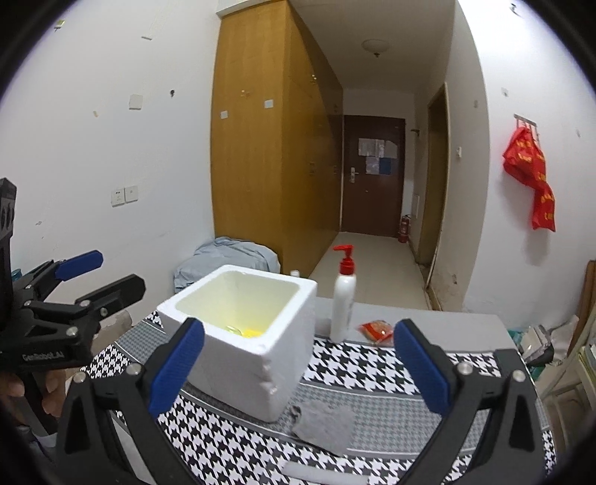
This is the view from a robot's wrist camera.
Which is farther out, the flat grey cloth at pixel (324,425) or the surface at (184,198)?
the surface at (184,198)
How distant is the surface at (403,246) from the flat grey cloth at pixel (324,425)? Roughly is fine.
3429 mm
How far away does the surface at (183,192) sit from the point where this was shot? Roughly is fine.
1333 mm
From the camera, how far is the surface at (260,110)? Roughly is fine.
1274 mm
